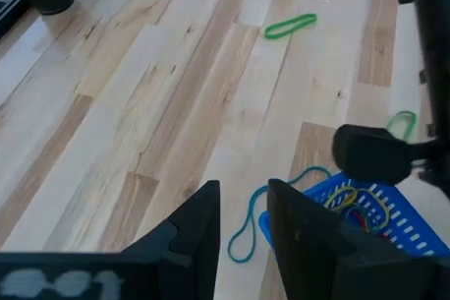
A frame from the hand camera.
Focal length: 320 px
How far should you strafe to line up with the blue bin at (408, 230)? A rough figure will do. 14cm right
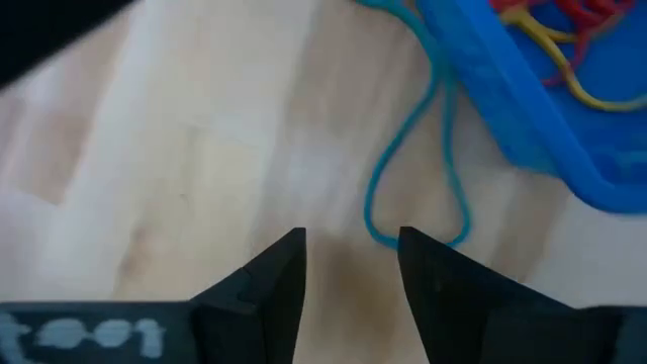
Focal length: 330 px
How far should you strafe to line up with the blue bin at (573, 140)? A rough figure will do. 3cm right
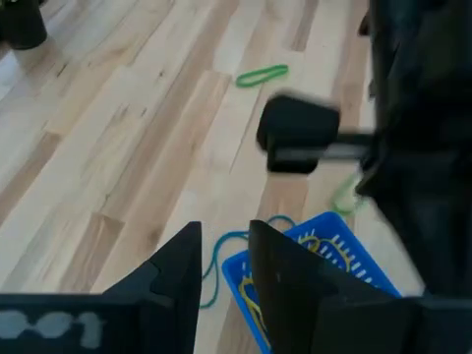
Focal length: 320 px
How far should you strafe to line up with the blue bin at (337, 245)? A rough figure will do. 11cm right
